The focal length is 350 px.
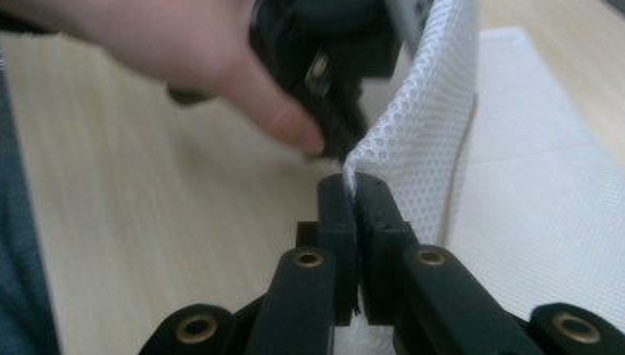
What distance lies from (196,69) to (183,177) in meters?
0.13

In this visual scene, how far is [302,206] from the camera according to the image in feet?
0.81

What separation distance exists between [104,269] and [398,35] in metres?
0.22

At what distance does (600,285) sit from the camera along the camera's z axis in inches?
9.15

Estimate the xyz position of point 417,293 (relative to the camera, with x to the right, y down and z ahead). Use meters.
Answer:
(0.019, 0.021, 0.061)

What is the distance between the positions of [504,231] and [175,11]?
24.3cm

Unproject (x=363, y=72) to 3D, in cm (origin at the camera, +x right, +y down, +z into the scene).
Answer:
(2.5, -5.0, 16.6)

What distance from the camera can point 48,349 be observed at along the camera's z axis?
0.797 feet

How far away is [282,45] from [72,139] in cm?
19.8

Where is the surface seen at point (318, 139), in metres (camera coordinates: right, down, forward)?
(0.003, -0.019, 0.171)

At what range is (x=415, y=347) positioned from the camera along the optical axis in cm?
6.4

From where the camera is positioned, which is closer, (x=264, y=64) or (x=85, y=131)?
(x=264, y=64)

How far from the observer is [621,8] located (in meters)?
0.38

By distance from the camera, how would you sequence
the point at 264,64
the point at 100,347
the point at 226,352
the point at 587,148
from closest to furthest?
the point at 226,352 < the point at 264,64 < the point at 100,347 < the point at 587,148

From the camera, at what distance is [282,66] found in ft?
0.50

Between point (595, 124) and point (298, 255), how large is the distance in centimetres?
34.6

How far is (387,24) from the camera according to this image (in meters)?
0.15

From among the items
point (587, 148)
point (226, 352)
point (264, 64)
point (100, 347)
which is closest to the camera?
point (226, 352)

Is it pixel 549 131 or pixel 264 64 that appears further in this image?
pixel 549 131

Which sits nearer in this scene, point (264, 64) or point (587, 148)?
point (264, 64)

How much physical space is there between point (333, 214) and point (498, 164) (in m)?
0.23

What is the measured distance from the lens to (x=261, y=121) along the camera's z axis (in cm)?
15.6

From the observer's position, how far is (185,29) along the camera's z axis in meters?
0.13
